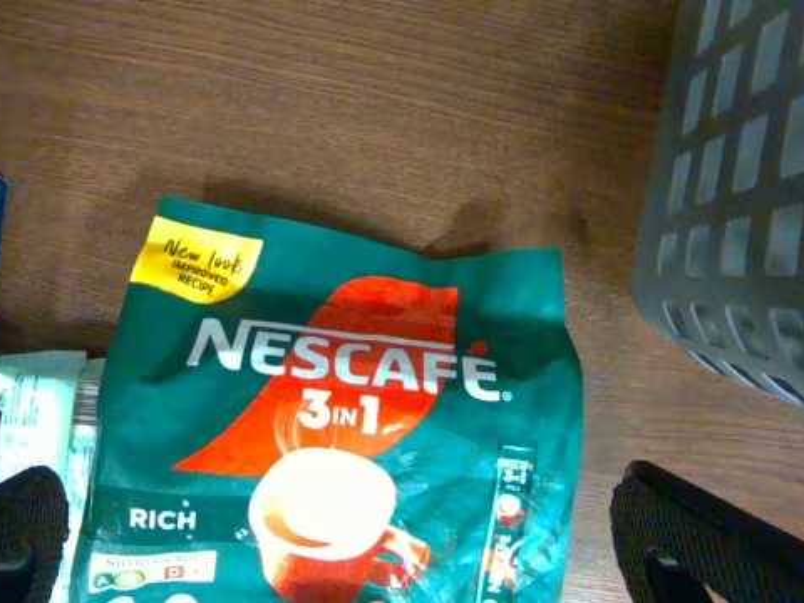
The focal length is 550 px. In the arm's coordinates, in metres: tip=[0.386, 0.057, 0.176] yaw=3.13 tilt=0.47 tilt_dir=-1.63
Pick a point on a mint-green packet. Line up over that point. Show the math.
Mint-green packet: pixel (340, 402)
Where the gripper would land: (342, 391)
Gap right in the image: about 0.000 m
Gap up in the image: about -0.004 m
Image right, in the arm's axes = (cos(yaw), sin(yaw)) = (cos(3.13), sin(3.13)) = (-1.000, 0.012)
Image up, in the arm's axes = (-sin(yaw), cos(yaw)) = (-0.012, -1.000)
Move = gap right * image right + gap up * image up = 0.000 * (-1.000, 0.012) + (-0.004) * (-0.012, -1.000) = (0.000, 0.004) m
Goal = tip + move = (0.386, 0.057) + (0.000, 0.004) = (0.386, 0.061) m
Length of the move = sqrt(0.000^2 + 0.004^2) = 0.004 m
Already lined up (within 0.02 m)? 0.004 < 0.02, so yes
